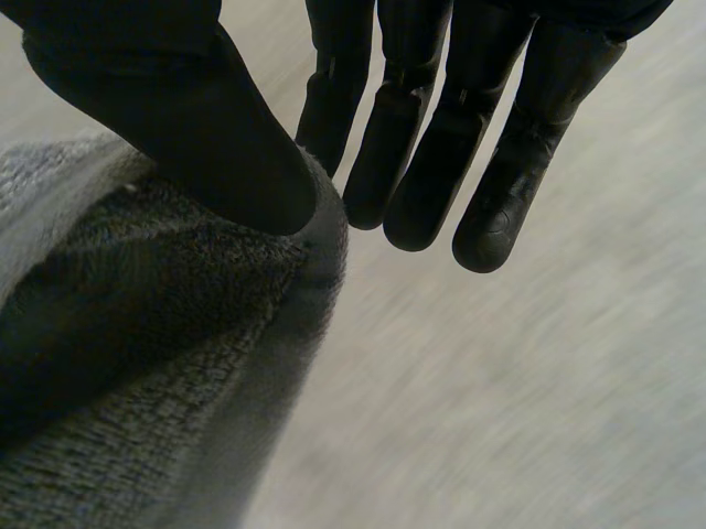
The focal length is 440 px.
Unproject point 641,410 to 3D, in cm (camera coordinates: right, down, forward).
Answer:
(33.3, 17.1, 49.1)

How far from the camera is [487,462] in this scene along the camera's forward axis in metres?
0.508

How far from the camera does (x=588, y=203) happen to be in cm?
51.4

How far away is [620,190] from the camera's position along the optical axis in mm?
510

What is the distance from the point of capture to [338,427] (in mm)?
533

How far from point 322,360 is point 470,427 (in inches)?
7.61

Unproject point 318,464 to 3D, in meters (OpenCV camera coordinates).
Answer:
(-0.038, 0.251, 0.532)

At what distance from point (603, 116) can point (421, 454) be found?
1.515 ft

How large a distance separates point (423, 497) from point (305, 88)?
0.533 meters

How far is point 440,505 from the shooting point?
51.1 centimetres

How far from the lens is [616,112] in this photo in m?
0.517

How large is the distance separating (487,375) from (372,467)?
17.8 centimetres

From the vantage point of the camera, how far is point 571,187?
51.7cm

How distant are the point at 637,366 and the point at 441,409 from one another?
0.228m

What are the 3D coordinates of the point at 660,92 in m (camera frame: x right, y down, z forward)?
(0.370, -0.201, 0.512)

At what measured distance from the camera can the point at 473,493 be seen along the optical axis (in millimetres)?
507

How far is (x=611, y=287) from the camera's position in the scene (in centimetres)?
50.4

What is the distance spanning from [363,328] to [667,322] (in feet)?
1.151
